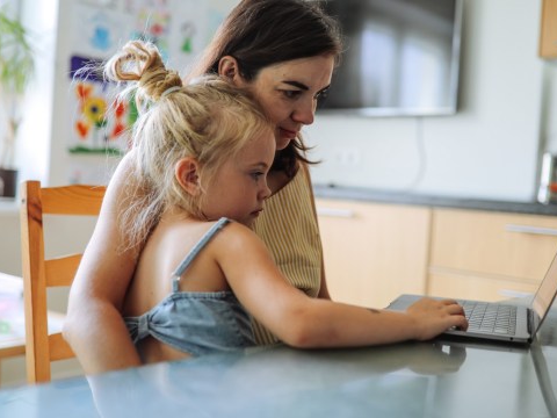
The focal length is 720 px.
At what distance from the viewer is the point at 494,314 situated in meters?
1.18

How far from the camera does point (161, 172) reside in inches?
42.0

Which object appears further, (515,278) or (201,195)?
(515,278)

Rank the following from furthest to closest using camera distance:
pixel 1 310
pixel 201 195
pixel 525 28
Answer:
pixel 525 28
pixel 1 310
pixel 201 195

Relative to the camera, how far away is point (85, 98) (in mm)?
3059

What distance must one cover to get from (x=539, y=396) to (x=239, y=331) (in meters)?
0.36

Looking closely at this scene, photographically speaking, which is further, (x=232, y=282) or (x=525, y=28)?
(x=525, y=28)

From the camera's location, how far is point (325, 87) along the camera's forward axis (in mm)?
1291

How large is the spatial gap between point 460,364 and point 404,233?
233 centimetres

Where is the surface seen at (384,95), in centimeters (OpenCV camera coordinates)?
(54, -58, 369)

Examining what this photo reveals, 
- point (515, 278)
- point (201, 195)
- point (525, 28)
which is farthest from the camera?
point (525, 28)

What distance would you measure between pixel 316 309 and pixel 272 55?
56 cm

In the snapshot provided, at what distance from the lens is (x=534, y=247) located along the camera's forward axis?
2.76 meters

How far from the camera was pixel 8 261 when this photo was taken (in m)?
2.84

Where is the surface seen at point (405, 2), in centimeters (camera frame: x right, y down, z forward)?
(63, -103, 360)

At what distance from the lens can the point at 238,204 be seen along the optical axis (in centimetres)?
105

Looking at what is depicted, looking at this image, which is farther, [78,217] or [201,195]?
[78,217]

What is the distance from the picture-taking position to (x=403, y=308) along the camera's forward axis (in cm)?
121

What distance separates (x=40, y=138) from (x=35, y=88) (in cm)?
21

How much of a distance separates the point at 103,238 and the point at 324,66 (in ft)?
1.58

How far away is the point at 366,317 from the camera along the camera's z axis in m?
0.85

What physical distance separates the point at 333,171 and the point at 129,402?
3.47 metres

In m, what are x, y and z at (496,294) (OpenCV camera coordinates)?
(0.86, 0.34, 2.86)
